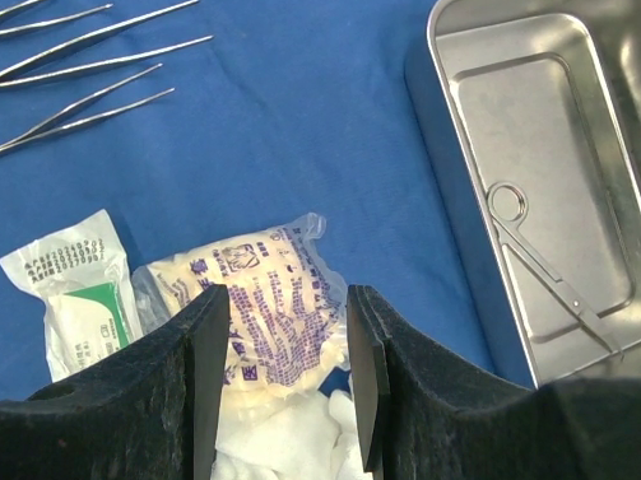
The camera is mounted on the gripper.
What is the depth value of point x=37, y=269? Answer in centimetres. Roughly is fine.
23cm

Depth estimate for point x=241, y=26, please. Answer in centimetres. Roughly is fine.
27cm

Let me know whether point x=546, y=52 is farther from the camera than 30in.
no

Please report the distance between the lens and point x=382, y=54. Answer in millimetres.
293mm

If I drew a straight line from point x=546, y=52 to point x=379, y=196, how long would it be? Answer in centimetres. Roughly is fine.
16cm

